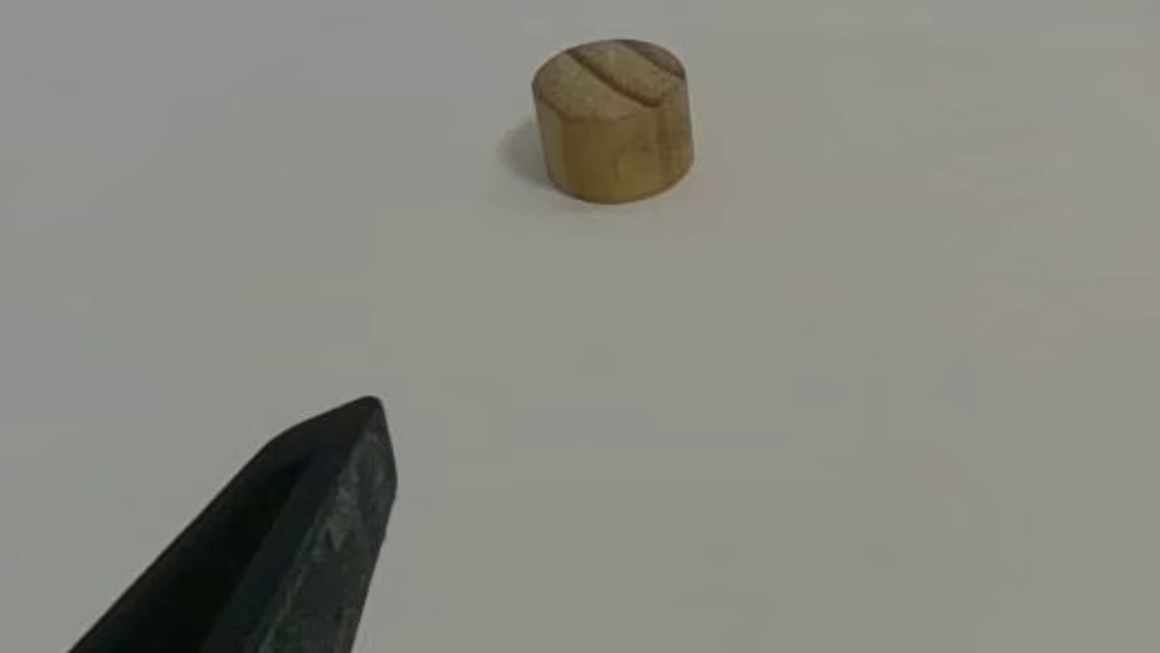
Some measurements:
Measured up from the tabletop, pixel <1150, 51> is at 0 centimeters.
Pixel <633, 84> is 2 centimeters above the tabletop.
